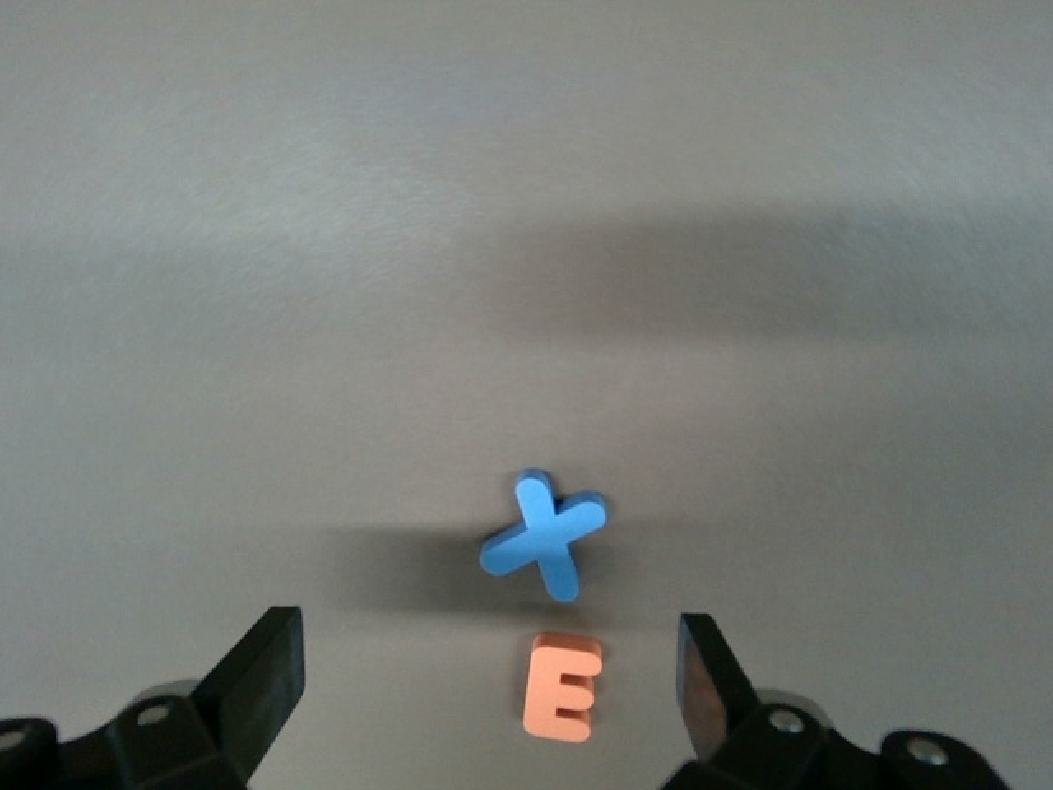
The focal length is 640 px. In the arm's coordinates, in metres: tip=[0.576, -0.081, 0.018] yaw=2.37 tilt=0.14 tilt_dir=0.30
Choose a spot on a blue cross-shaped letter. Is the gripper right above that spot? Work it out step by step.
Blue cross-shaped letter: pixel (543, 539)
Spot straight below the gripper: (502, 594)
Gap right in the image ~ 0.013 m
Gap up in the image ~ 0.021 m
Image right, in the arm's axes = (cos(yaw), sin(yaw)) = (cos(2.37), sin(2.37)) = (-0.717, 0.697)
Image up, in the arm's axes = (-sin(yaw), cos(yaw)) = (-0.697, -0.717)
Move = gap right * image right + gap up * image up = 0.013 * (-0.717, 0.697) + 0.021 * (-0.697, -0.717) = (-0.024, -0.006) m
Goal = tip + move = (0.576, -0.081) + (-0.024, -0.006) = (0.552, -0.087) m
Distance to move = sqrt((-0.024)**2 + (-0.006)**2) = 0.025 m
Lined up (within 0.02 m)? 0.025 >= 0.02, so no
